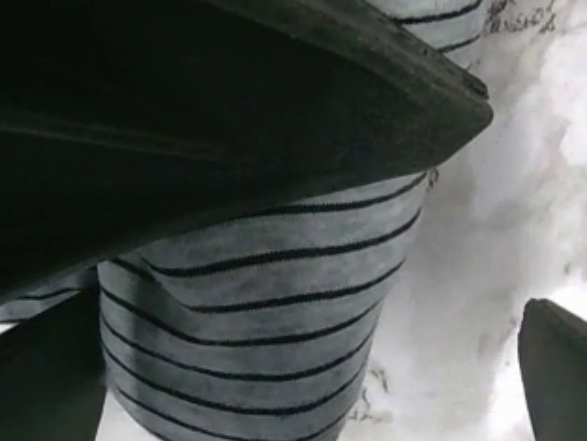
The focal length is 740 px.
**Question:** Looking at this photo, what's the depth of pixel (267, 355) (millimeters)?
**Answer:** 109

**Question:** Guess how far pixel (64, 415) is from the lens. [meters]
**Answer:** 0.123

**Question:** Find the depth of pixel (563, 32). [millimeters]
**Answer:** 131

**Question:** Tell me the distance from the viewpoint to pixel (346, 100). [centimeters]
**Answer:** 8.7

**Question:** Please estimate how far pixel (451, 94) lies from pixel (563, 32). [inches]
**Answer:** 2.0

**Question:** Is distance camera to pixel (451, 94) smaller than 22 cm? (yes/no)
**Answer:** yes

